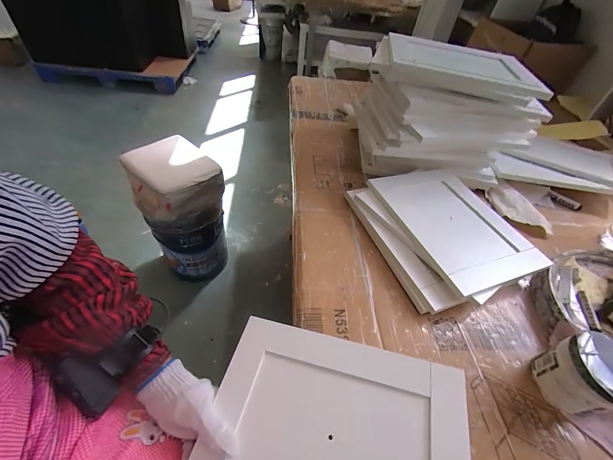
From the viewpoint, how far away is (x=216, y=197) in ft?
3.274

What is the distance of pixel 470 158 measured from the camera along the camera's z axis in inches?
24.04

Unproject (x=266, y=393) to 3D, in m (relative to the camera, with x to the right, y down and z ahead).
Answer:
(-0.050, 0.204, 0.353)

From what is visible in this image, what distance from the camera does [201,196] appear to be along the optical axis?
3.068 ft

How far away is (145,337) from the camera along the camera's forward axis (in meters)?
0.342

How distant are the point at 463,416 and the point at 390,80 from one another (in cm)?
53.4

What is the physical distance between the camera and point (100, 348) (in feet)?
1.048

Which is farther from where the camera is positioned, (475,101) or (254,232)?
(254,232)

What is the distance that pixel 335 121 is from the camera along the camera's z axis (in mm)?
840

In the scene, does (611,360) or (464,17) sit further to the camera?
(464,17)

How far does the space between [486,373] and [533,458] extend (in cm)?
9.4

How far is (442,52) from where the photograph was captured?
61.0cm

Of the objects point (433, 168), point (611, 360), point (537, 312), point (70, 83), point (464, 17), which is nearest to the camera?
point (611, 360)

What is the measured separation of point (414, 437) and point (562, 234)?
55.4 centimetres

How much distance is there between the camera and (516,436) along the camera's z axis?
347 millimetres

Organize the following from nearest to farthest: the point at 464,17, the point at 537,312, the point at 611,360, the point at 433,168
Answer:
the point at 611,360
the point at 537,312
the point at 433,168
the point at 464,17

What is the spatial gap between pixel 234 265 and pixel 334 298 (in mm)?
1020

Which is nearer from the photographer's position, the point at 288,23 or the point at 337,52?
the point at 337,52

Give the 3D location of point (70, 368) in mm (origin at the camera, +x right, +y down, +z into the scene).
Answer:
(-249, 145, 299)

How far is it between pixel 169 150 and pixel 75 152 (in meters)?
1.251

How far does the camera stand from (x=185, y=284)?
1276 millimetres

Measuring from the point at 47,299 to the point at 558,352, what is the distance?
1.976ft

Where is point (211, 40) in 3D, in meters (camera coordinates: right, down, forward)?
(-0.792, -1.575, 2.356)
